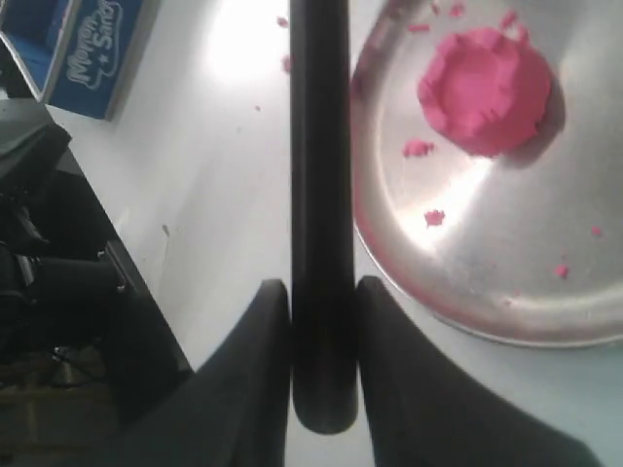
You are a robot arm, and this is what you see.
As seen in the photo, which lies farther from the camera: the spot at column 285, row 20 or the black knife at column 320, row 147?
The spot at column 285, row 20 sits farther back.
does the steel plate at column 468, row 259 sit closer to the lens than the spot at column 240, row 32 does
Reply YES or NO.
YES
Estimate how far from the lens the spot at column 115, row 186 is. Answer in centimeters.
Depth: 68.6 cm.
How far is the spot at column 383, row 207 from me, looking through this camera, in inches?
13.2 in or so.
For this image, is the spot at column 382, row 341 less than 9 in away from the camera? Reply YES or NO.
YES
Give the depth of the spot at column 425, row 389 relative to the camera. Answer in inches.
2.9 in, roughly.
